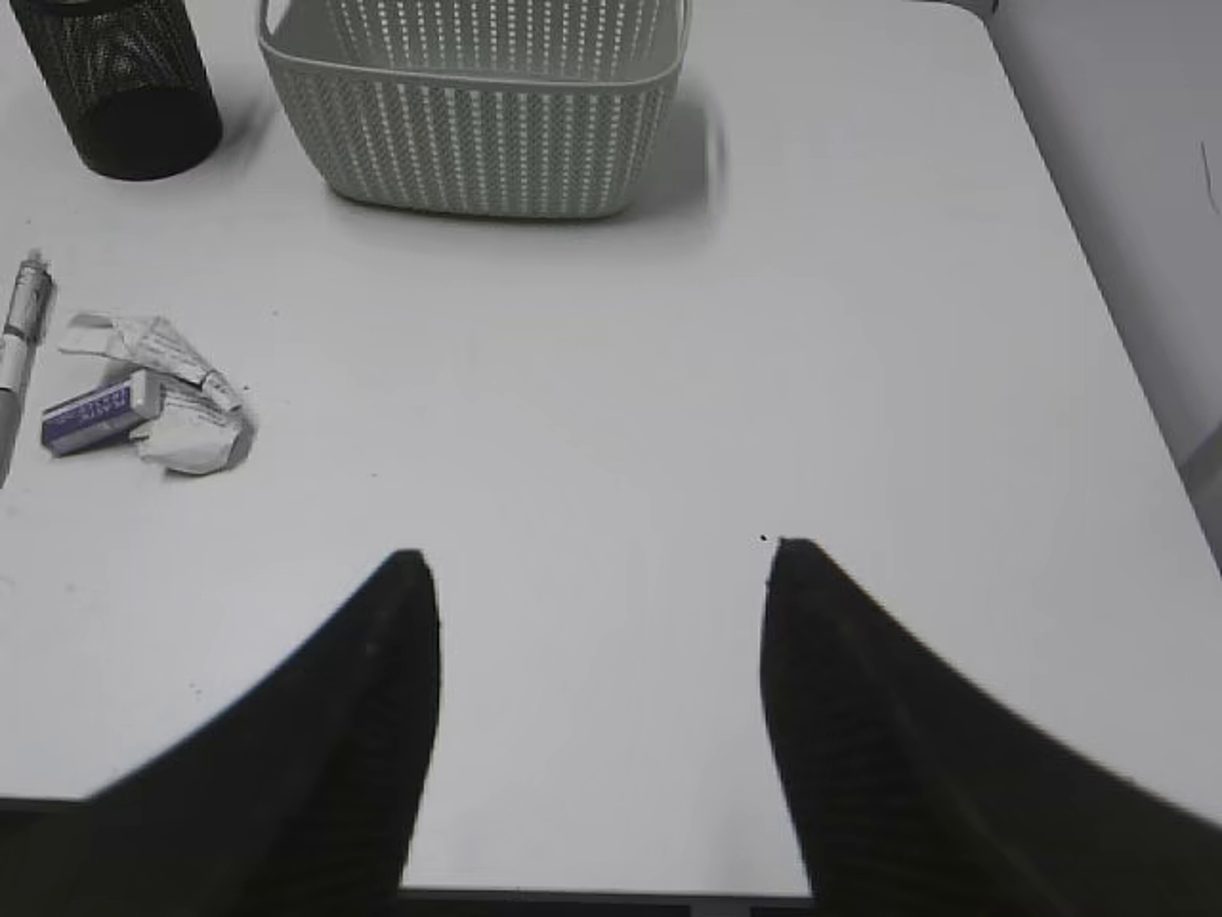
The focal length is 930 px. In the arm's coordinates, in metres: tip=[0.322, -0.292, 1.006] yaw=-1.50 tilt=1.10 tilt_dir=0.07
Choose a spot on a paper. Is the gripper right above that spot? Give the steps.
Paper: at (193, 438)
Where the gripper would land: below the image
Gap right in the image ≈ -0.171 m
Gap up in the image ≈ 0.193 m
Image right, in the arm's axes = (cos(yaw), sin(yaw)) = (cos(-1.50), sin(-1.50)) = (0.071, -0.997)
Image up, in the arm's axes = (-sin(yaw), cos(yaw)) = (0.997, 0.071)
Move = gap right × image right + gap up × image up = -0.171 × (0.071, -0.997) + 0.193 × (0.997, 0.071) = (0.180, 0.184) m
Goal = tip + move = (0.322, -0.292) + (0.180, 0.184) = (0.502, -0.108) m
Length of the move = √(0.180² + 0.184²) = 0.257 m
Lined up (within 0.02 m)? 0.257 ≥ 0.02, so no
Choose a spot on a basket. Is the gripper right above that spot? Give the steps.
Basket: at (451, 106)
Where the gripper would land: below the image
Gap right in the image ≈ -0.065 m
Gap up in the image ≈ 0.326 m
Image right, in the arm's axes = (cos(yaw), sin(yaw)) = (cos(-1.50), sin(-1.50)) = (0.071, -0.997)
Image up, in the arm's axes = (-sin(yaw), cos(yaw)) = (0.997, 0.071)
Move = gap right × image right + gap up × image up = -0.065 × (0.071, -0.997) + 0.326 × (0.997, 0.071) = (0.320, 0.088) m
Goal = tip + move = (0.322, -0.292) + (0.320, 0.088) = (0.642, -0.204) m
Length of the move = √(0.320² + 0.088²) = 0.332 m
Lined up (within 0.02 m)? 0.332 ≥ 0.02, so no
